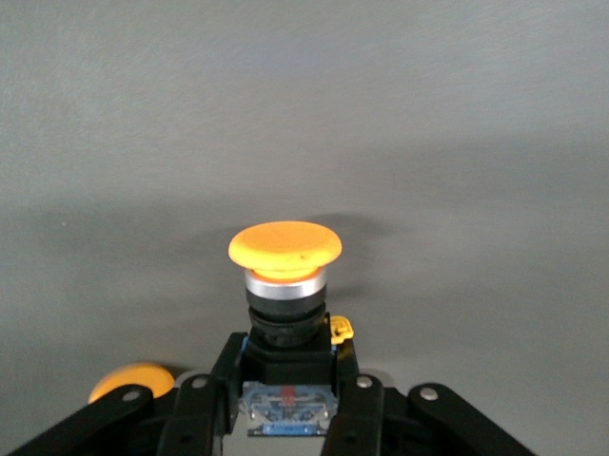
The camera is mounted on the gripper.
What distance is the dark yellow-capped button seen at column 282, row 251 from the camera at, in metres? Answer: About 0.131 m
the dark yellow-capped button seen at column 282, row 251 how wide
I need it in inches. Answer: About 1.6 in
